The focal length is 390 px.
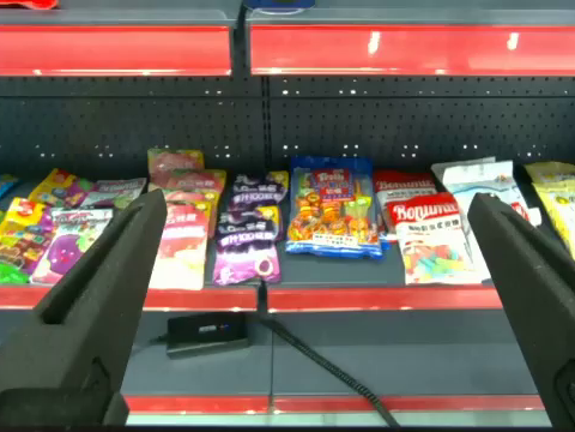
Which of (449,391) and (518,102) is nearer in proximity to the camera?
(518,102)

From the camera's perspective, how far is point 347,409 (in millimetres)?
908

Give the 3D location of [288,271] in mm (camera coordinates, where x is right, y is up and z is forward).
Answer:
(1, -91, 641)

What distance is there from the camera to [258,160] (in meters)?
0.80

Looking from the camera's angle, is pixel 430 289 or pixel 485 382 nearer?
pixel 430 289

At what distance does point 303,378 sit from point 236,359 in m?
0.16

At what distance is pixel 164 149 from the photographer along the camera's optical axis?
0.78 metres

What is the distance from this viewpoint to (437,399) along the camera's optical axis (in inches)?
35.29

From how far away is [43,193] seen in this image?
0.76m

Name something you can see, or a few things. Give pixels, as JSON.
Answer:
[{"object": "cable", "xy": [330, 369]}]

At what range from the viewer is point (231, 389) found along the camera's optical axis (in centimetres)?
88.2

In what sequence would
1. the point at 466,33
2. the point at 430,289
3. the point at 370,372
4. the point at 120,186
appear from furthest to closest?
the point at 370,372
the point at 120,186
the point at 430,289
the point at 466,33

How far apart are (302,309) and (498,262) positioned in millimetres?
541

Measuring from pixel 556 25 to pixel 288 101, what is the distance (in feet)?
1.45

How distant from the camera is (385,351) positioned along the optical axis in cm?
95.3

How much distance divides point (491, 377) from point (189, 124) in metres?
0.88

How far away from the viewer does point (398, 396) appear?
2.925ft

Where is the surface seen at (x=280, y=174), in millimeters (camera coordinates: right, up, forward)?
(-13, 80, 779)
